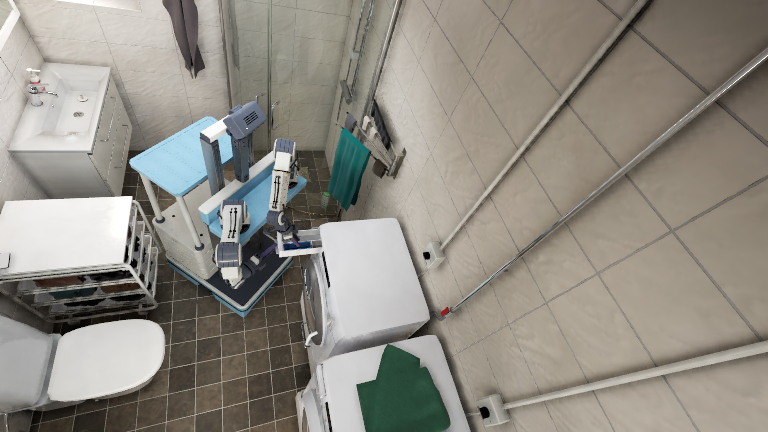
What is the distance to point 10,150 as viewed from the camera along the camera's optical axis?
182.6 cm

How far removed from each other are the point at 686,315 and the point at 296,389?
221.3cm

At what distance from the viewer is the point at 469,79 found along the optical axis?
4.148ft

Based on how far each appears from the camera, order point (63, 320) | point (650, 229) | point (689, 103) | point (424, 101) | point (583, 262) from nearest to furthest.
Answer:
1. point (689, 103)
2. point (650, 229)
3. point (583, 262)
4. point (424, 101)
5. point (63, 320)

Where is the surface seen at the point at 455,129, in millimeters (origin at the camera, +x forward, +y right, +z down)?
(1370, 289, -350)

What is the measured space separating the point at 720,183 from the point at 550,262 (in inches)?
17.00

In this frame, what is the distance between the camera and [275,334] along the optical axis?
243.3 centimetres

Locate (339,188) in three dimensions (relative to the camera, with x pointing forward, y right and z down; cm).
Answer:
(234.1, -30.7, -19.0)

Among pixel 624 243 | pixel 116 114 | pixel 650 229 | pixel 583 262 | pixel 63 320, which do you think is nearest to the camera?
pixel 650 229

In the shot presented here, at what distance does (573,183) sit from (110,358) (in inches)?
88.09

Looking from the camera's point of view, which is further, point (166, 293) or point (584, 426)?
point (166, 293)

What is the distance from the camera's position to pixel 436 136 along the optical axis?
1508 millimetres

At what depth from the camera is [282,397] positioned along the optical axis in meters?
2.225

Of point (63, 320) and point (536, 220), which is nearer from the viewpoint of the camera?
point (536, 220)

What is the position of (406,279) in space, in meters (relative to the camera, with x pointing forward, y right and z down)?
(1.697, 0.113, 0.318)

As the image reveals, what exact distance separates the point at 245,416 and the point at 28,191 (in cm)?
184.7

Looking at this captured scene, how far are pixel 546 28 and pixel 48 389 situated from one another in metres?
2.533

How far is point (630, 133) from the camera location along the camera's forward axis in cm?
75.2

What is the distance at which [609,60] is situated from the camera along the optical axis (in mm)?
784

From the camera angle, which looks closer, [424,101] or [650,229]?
[650,229]

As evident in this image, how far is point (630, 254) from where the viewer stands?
0.771 meters

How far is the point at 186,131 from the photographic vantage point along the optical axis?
1.816 meters

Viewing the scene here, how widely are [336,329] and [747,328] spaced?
127.8cm
